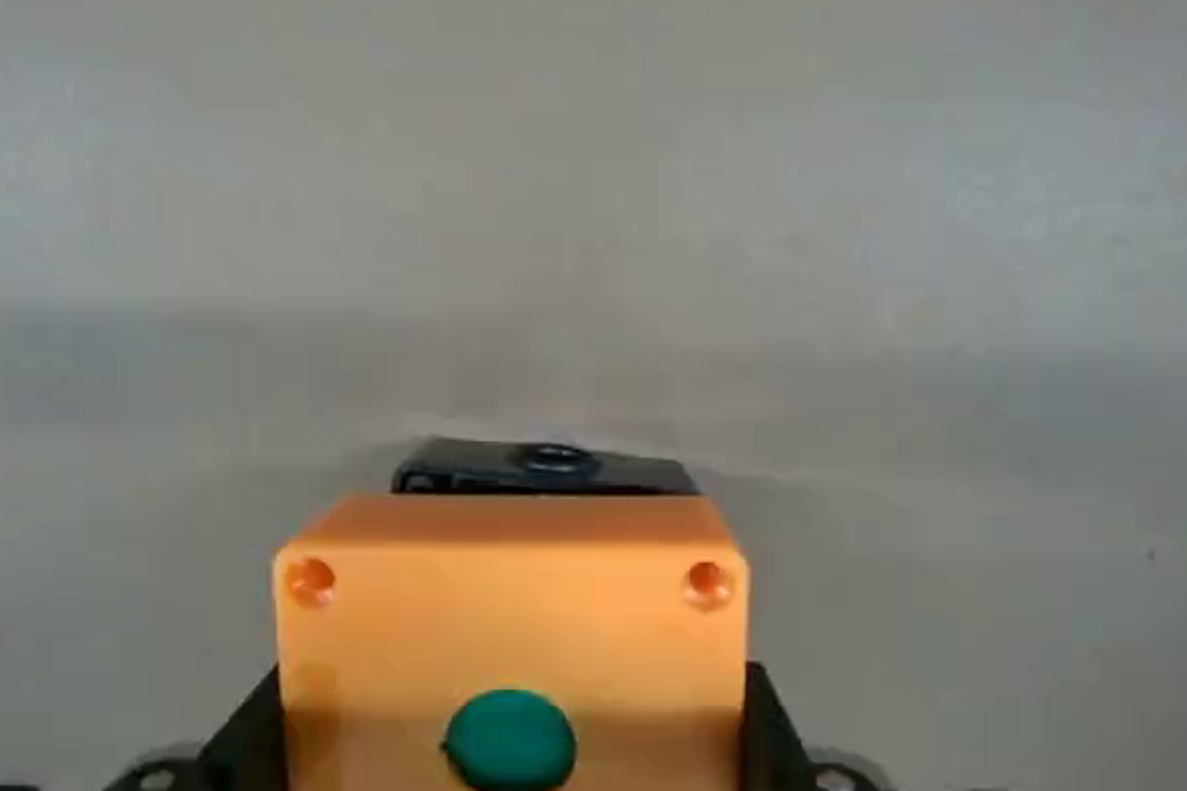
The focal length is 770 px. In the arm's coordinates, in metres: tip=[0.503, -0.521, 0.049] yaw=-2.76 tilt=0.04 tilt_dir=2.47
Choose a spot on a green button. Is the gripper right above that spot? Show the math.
Green button: pixel (508, 744)
Spot straight below the gripper: (525, 680)
Error right in the picture ~ -0.001 m
Error up in the picture ~ 0.006 m, ignoring height (the point only appears below the landing spot because of the viewpoint)
Picture right, in the arm's axes = (cos(yaw), sin(yaw)) = (cos(-2.76), sin(-2.76)) = (-0.928, -0.372)
Picture up, in the arm's axes = (-sin(yaw), cos(yaw)) = (0.372, -0.928)
Move = error right * picture right + error up * picture up = -0.001 * (-0.928, -0.372) + 0.006 * (0.372, -0.928) = (0.003, -0.005) m
Goal = tip + move = (0.503, -0.521) + (0.003, -0.005) = (0.506, -0.526) m
Distance to move = sqrt(0.003**2 + (-0.005)**2) = 0.006 m
Lined up (within 0.02 m)? 0.006 < 0.02, so yes
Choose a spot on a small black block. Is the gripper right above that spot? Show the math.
Small black block: pixel (545, 468)
Spot straight below the gripper: (525, 680)
Error right in the picture ~ 0.004 m
Error up in the picture ~ 0.037 m
Picture right, in the arm's axes = (cos(yaw), sin(yaw)) = (cos(-2.76), sin(-2.76)) = (-0.928, -0.372)
Picture up, in the arm's axes = (-sin(yaw), cos(yaw)) = (0.372, -0.928)
Move = error right * picture right + error up * picture up = 0.004 * (-0.928, -0.372) + 0.037 * (0.372, -0.928) = (0.010, -0.036) m
Goal = tip + move = (0.503, -0.521) + (0.010, -0.036) = (0.513, -0.557) m
Distance to move = sqrt(0.010**2 + (-0.036)**2) = 0.037 m
Lined up (within 0.02 m)? 0.037 >= 0.02, so no
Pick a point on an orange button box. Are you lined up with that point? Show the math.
Orange button box: pixel (508, 609)
Spot straight below the gripper: (525, 680)
Error right in the picture ~ -0.001 m
Error up in the picture ~ 0.027 m
Picture right, in the arm's axes = (cos(yaw), sin(yaw)) = (cos(-2.76), sin(-2.76)) = (-0.928, -0.372)
Picture up, in the arm's axes = (-sin(yaw), cos(yaw)) = (0.372, -0.928)
Move = error right * picture right + error up * picture up = -0.001 * (-0.928, -0.372) + 0.027 * (0.372, -0.928) = (0.011, -0.025) m
Goal = tip + move = (0.503, -0.521) + (0.011, -0.025) = (0.514, -0.546) m
Distance to move = sqrt(0.011**2 + (-0.025)**2) = 0.027 m
Lined up (within 0.02 m)? 0.027 >= 0.02, so no
